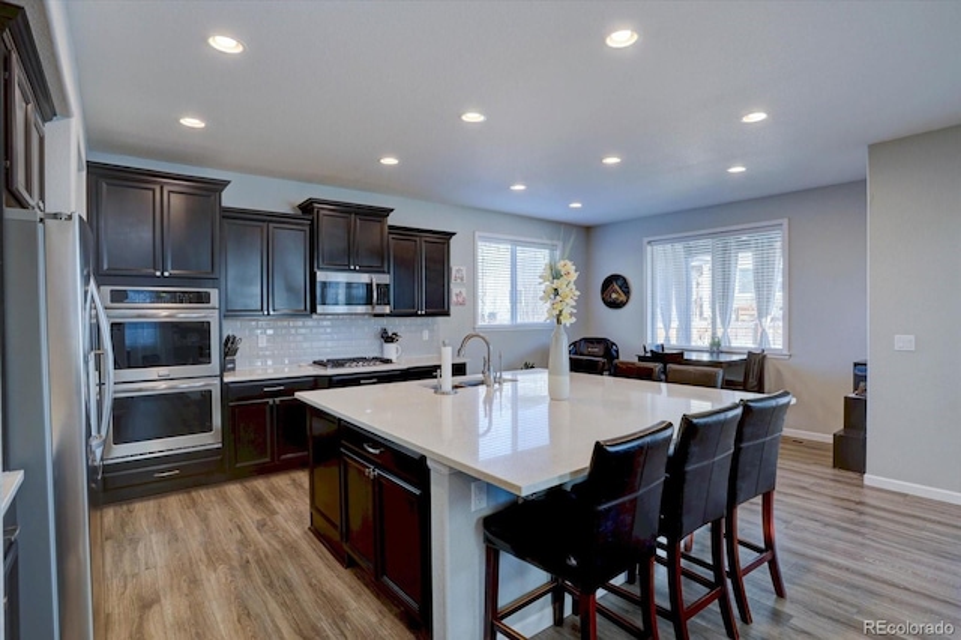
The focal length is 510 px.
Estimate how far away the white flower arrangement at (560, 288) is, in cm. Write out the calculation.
Edge pixels: (560, 259), (562, 325)
True size ≈ 36.1 cm
Size in pixels = sqrt((562 - 560)^2 + (325 - 259)^2) = 66 px
Distance from the camera = focal length * true size / size in pixels = 510 * 36.1 / 66 = 279.0 cm
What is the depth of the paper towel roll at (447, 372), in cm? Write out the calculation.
Edge pixels: (446, 344), (445, 394)
True size ≈ 29.6 cm
Size in pixels = sqrt((446 - 445)^2 + (394 - 344)^2) = 50 px
Distance from the camera = focal length * true size / size in pixels = 510 * 29.6 / 50 = 301.9 cm
